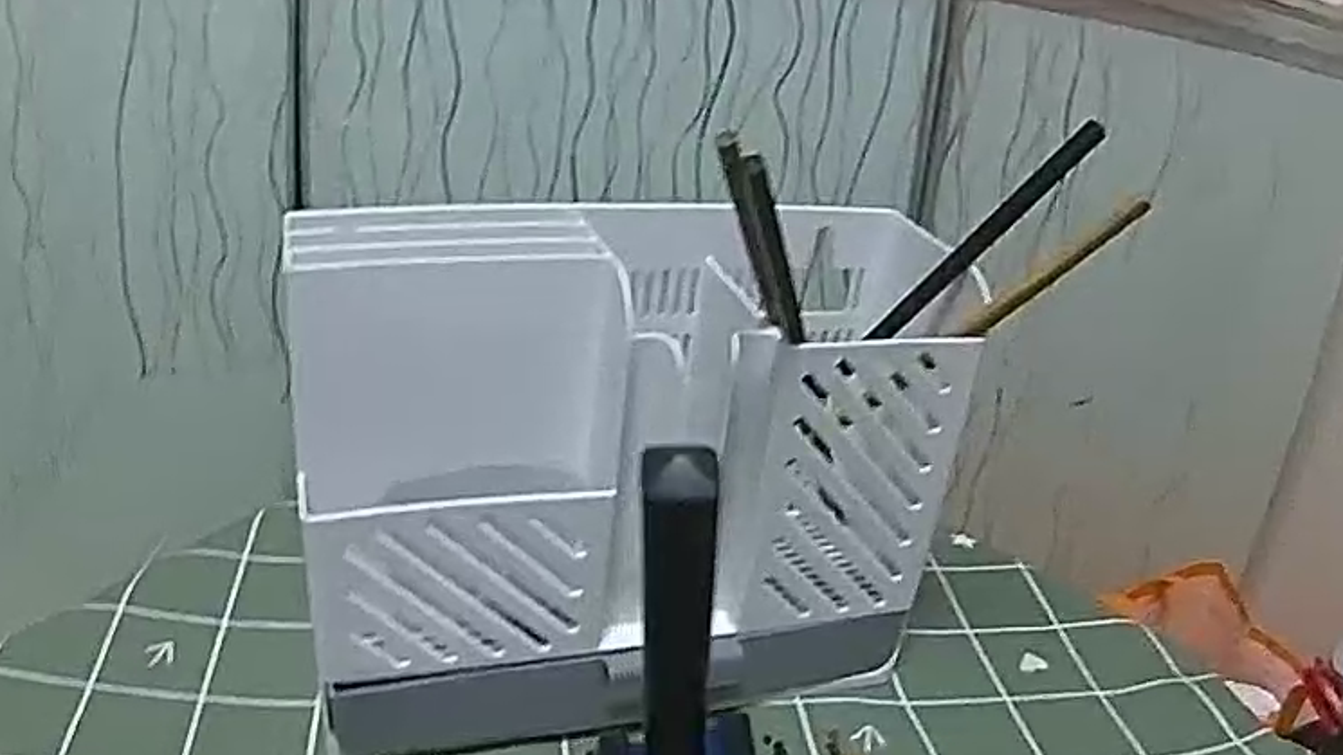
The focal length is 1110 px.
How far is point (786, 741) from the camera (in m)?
0.431
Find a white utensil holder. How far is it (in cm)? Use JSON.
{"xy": [484, 363], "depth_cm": 35.1}
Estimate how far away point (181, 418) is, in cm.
81.3
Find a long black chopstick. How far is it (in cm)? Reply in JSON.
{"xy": [1066, 159], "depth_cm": 35.9}
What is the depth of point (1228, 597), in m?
0.892
